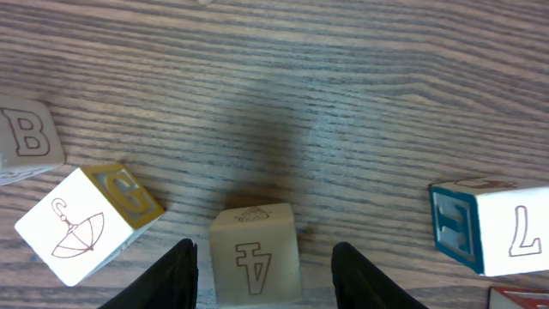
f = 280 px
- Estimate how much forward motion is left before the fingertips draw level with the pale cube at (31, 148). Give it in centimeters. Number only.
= 2.6
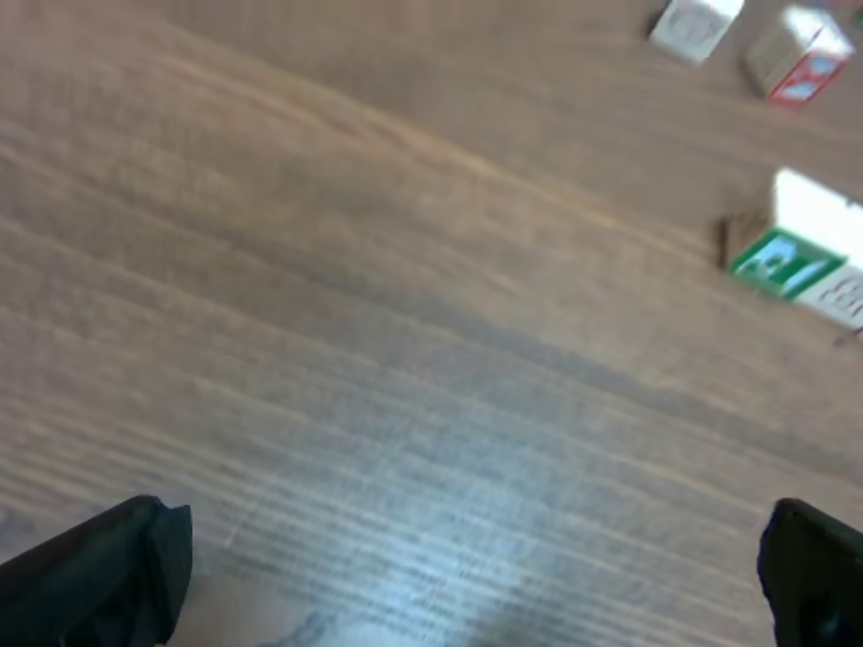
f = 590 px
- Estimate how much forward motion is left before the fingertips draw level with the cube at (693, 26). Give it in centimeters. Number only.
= 24.5
